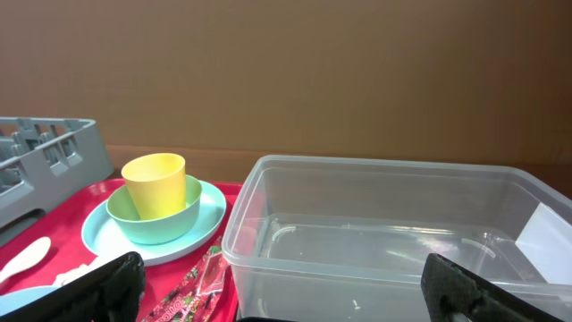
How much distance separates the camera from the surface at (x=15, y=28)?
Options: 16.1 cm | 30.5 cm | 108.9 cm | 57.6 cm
57.6 cm
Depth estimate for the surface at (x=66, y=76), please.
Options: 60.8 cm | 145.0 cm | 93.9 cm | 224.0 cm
60.8 cm
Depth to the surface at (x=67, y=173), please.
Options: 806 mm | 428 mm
428 mm
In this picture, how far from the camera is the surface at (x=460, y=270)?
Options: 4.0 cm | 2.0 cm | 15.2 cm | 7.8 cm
7.8 cm
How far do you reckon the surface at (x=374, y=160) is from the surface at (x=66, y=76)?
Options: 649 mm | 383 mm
649 mm
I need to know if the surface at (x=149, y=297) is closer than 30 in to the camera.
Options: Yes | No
Yes
